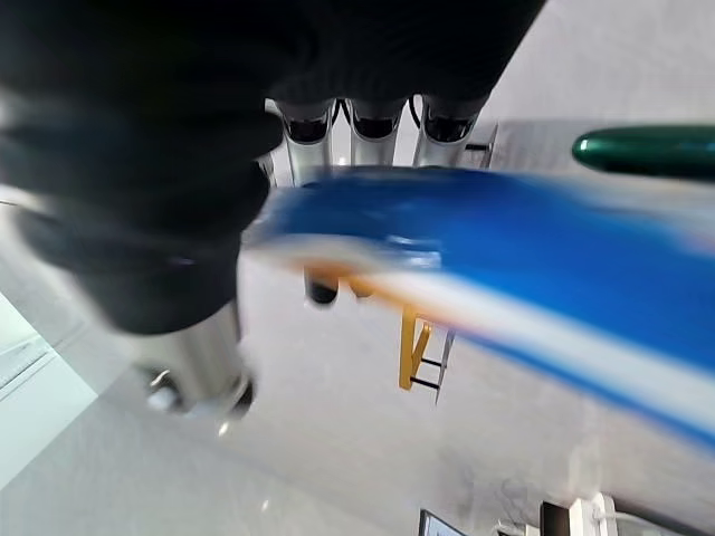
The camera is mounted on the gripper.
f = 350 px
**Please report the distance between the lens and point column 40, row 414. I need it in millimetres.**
1477

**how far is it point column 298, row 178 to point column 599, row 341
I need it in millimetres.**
134

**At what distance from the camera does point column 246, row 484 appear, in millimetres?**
1289

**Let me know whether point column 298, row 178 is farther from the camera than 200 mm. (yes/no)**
no

